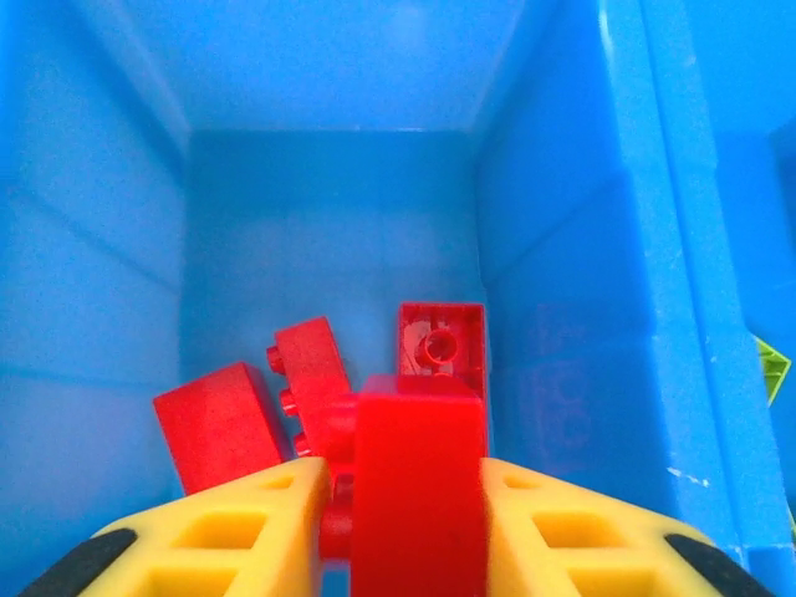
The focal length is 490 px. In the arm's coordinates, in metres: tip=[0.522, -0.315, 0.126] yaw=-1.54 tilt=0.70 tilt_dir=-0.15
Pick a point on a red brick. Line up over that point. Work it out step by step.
Red brick: pixel (417, 434)
Where the gripper would land: (398, 480)
Offset right in the picture ≈ 0.000 m
Offset up in the picture ≈ 0.010 m
Picture right, in the arm's axes = (cos(yaw), sin(yaw)) = (cos(-1.54), sin(-1.54)) = (0.031, -1.000)
Picture up, in the arm's axes = (-sin(yaw), cos(yaw)) = (1.000, 0.031)
Move = offset right × picture right + offset up × picture up = 0.000 × (0.031, -1.000) + 0.010 × (1.000, 0.031) = (0.010, 0.000) m
Goal = tip + move = (0.522, -0.315) + (0.010, 0.000) = (0.532, -0.315) m
Length of the move = √(0.010² + 0.000²) = 0.010 m
Already lined up (within 0.02 m)? 0.010 < 0.02, so yes
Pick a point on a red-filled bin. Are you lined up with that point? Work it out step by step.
Red-filled bin: pixel (547, 249)
Where the gripper would land: (398, 480)
Offset right in the picture ≈ 0.051 m
Offset up in the picture ≈ 0.060 m
Picture right, in the arm's axes = (cos(yaw), sin(yaw)) = (cos(-1.54), sin(-1.54)) = (0.031, -1.000)
Picture up, in the arm's axes = (-sin(yaw), cos(yaw)) = (1.000, 0.031)
Move = offset right × picture right + offset up × picture up = 0.051 × (0.031, -1.000) + 0.060 × (1.000, 0.031) = (0.062, -0.049) m
Goal = tip + move = (0.522, -0.315) + (0.062, -0.049) = (0.584, -0.364) m
Length of the move = √(0.062² + (-0.049)²) = 0.079 m
Lined up (within 0.02 m)? 0.079 ≥ 0.02, so no
